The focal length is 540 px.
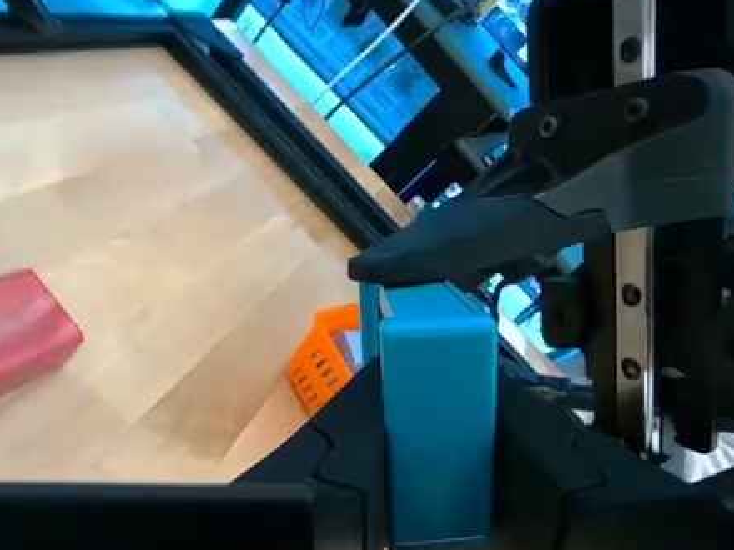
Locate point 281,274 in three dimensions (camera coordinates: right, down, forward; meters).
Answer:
(-0.069, 0.000, 0.438)

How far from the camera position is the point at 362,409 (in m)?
0.080

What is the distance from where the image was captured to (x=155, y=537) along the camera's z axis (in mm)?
35

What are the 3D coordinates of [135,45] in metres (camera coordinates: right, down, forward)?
(-0.207, -0.206, 0.488)

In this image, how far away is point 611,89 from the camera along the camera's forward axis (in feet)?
0.461

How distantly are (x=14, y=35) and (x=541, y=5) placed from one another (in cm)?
36.6

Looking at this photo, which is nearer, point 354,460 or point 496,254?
point 354,460

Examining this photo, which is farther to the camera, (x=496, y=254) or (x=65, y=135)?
(x=65, y=135)

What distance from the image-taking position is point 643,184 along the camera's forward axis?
12.4 cm

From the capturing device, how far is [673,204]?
0.123 metres

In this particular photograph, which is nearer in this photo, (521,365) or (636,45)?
(636,45)

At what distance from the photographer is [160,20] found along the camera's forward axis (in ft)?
1.679

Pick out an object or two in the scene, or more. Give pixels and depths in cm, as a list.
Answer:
- teal block (432,417): 7.8 cm

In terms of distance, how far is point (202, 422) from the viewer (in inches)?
11.98

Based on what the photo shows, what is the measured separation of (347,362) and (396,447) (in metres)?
0.266

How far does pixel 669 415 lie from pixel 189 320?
0.903 feet

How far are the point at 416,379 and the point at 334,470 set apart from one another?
2.1 cm

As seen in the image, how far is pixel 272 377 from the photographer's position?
1.196ft
